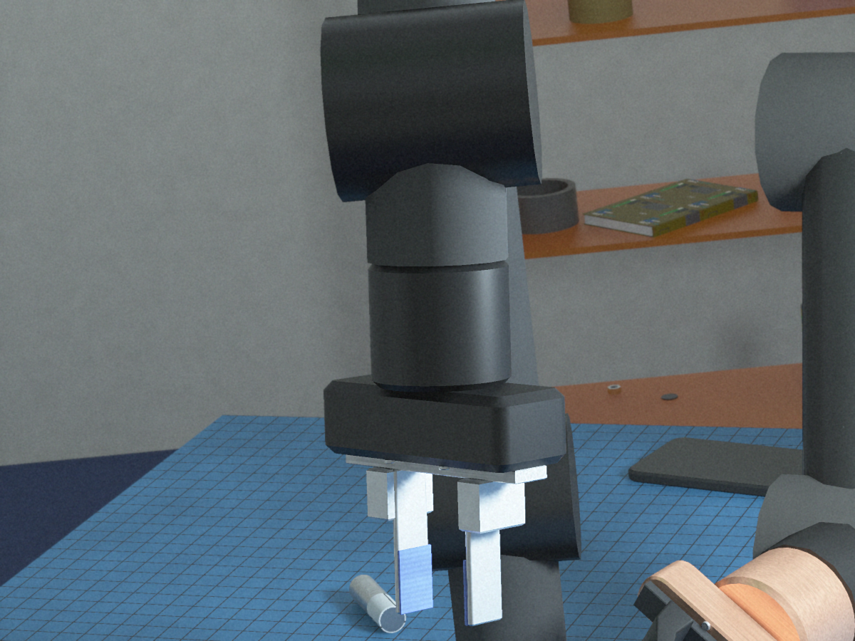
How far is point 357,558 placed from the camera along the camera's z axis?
2211 millimetres

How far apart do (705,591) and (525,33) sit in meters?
0.441

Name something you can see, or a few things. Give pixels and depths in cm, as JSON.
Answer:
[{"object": "battery", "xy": [376, 603], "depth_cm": 208.2}]

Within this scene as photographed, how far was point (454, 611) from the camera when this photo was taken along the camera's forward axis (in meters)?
1.805

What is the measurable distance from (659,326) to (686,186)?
917mm

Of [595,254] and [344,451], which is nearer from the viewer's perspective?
[344,451]

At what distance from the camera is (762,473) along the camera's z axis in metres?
2.261

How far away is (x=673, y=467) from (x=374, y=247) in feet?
2.984

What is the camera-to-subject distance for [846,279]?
1867mm

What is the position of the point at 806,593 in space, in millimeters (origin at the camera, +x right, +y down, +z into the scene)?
(202, 145, 1728)

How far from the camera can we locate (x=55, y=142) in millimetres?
5034

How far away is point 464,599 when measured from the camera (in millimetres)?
1424

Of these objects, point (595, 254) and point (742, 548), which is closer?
point (742, 548)

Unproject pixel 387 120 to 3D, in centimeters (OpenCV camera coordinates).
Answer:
(-1.7, -8.5, 138.5)

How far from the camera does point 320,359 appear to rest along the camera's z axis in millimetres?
5125

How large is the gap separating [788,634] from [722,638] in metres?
0.036

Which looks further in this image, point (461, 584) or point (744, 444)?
point (744, 444)

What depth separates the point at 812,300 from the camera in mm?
1881
